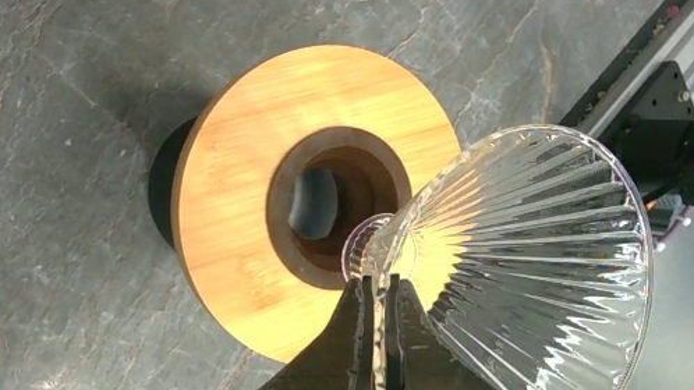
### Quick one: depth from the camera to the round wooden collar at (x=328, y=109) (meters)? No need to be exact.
That's 0.22 m.

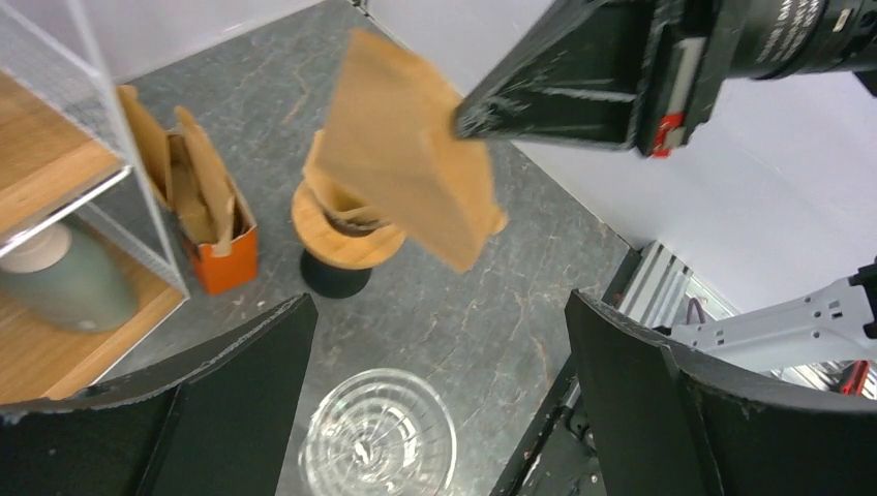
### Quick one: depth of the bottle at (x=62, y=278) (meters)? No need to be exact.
That's 0.35 m.

